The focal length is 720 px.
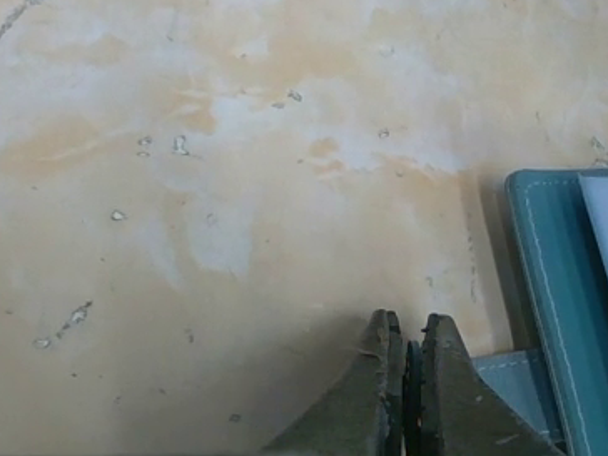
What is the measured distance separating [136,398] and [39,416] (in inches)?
0.61

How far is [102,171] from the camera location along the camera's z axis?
0.142 meters

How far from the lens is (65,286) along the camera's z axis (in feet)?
0.440

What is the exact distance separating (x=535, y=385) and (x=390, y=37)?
0.294 ft

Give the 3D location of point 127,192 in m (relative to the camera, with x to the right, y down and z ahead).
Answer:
(-0.032, -0.007, 0.142)

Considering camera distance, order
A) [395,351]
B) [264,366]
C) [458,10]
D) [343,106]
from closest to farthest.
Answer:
1. [395,351]
2. [264,366]
3. [343,106]
4. [458,10]

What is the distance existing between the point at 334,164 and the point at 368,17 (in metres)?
0.040

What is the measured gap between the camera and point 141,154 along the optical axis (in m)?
0.145

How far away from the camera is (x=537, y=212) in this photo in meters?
0.164

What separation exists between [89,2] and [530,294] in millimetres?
116

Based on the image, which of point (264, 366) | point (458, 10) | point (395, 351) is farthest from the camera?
point (458, 10)

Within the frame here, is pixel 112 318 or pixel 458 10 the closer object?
pixel 112 318

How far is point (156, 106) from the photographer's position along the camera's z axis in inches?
5.87

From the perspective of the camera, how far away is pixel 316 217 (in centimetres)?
15.5

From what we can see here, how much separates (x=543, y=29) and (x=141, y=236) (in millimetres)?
125

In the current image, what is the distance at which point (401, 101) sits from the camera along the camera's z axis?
0.562ft

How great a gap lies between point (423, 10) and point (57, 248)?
0.343 ft

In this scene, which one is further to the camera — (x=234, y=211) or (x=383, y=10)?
(x=383, y=10)

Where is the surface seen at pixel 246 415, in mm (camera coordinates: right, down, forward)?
(-10, 35, 139)

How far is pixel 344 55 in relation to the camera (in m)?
0.169

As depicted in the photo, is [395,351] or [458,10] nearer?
[395,351]

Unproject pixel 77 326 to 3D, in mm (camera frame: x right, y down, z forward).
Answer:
(-39, 17, 133)

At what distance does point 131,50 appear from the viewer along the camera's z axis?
5.91 inches
